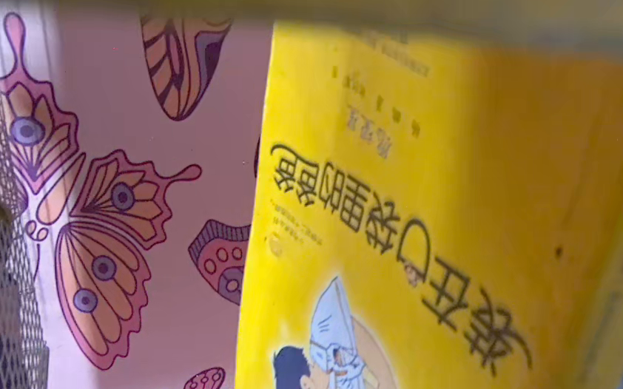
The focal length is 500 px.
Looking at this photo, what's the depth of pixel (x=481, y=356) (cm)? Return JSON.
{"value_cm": 9.4}
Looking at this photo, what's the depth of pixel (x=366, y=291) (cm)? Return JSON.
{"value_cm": 12.7}
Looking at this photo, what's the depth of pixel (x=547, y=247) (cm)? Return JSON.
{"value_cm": 7.8}
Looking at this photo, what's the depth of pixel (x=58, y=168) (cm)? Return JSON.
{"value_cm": 42.1}
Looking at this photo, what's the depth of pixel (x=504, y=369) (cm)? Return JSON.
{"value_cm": 8.9}
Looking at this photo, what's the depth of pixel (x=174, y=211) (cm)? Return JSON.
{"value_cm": 47.0}
